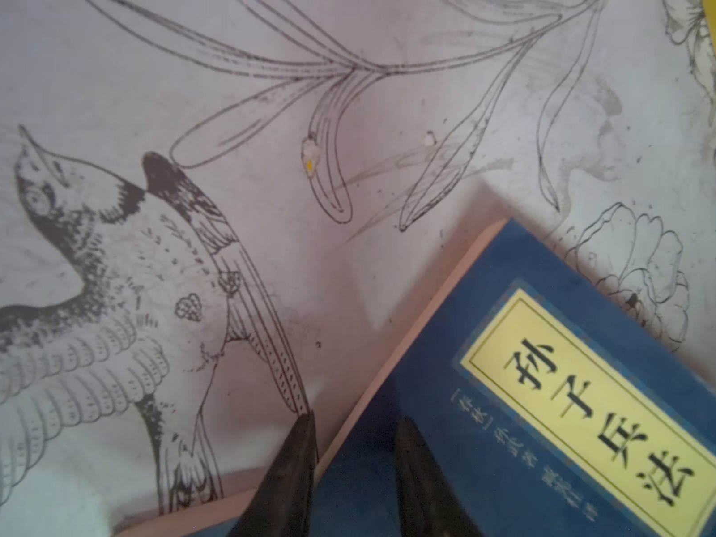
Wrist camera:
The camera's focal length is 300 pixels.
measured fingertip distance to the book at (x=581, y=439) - 7.7 cm
